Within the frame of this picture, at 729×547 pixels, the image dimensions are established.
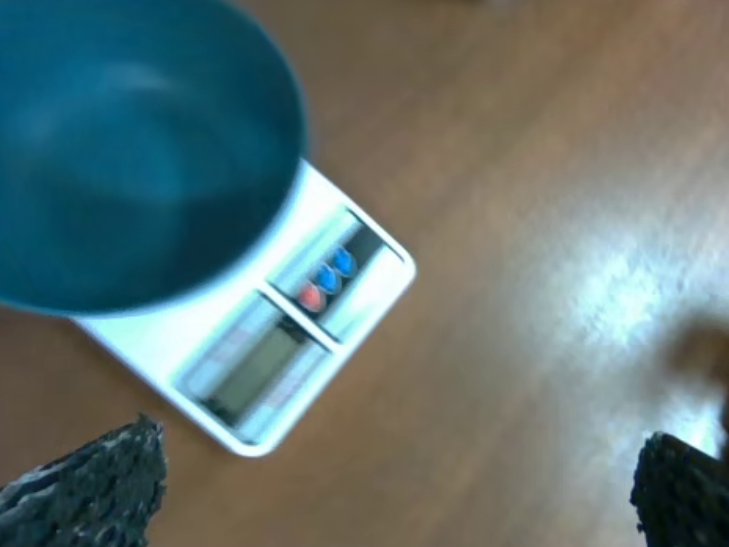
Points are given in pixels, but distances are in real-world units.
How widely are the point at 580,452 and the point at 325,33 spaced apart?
13.84 inches

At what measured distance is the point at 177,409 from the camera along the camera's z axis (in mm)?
300

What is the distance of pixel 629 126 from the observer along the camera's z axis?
406 millimetres

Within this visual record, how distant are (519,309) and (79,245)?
26.9 centimetres

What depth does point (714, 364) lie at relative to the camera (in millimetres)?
355

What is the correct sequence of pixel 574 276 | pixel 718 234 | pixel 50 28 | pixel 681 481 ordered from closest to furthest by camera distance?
1. pixel 681 481
2. pixel 50 28
3. pixel 574 276
4. pixel 718 234

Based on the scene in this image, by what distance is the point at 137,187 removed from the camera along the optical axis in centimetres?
29.6

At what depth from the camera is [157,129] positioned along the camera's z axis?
304 millimetres

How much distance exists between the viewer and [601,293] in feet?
1.174

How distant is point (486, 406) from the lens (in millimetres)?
324

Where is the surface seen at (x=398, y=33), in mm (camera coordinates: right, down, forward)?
(28, -188, 398)

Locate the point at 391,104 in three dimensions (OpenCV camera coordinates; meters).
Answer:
(0.020, -0.126, 0.379)

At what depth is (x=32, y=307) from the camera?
0.210 meters

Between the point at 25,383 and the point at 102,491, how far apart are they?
261mm

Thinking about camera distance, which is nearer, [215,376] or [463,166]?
[215,376]

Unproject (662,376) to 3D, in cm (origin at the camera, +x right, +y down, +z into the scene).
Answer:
(21.4, 7.4, 34.6)

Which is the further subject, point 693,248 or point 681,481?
point 693,248

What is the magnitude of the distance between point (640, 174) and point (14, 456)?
45.8 cm

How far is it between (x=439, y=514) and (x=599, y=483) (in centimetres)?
11.0

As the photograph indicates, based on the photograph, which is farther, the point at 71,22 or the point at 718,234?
the point at 718,234

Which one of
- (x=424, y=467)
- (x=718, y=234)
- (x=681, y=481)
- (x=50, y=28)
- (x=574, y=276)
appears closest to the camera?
(x=681, y=481)

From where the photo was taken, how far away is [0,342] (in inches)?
11.77

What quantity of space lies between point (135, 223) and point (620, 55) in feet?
1.339
